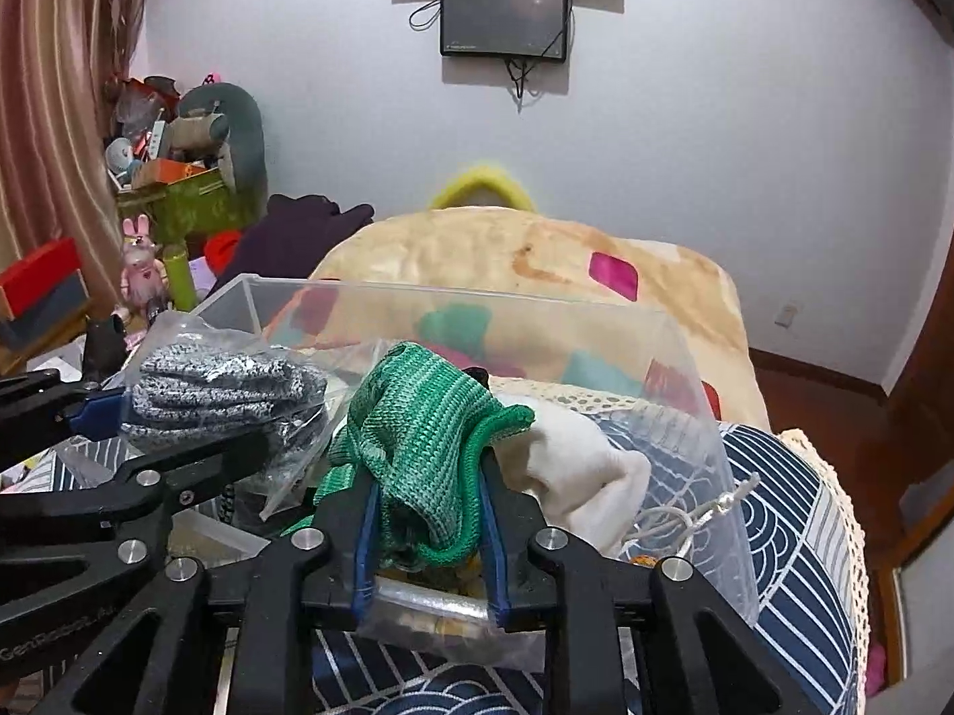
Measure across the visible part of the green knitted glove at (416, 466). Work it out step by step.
Physical size: about 5.0 cm
Endpoints: (382, 545), (459, 370)
Apparent size = sqrt((459 - 382)^2 + (545 - 370)^2) = 191 px
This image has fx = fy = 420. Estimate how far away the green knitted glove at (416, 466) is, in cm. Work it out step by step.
Distance = focal length * physical size / apparent size = 420 * 5.0 / 191 = 11.0 cm
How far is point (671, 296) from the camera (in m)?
0.571
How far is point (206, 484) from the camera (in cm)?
10.4
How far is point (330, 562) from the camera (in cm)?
7.3
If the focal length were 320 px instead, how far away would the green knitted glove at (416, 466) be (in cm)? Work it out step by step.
Distance = focal length * physical size / apparent size = 320 * 5.0 / 191 = 8.4 cm
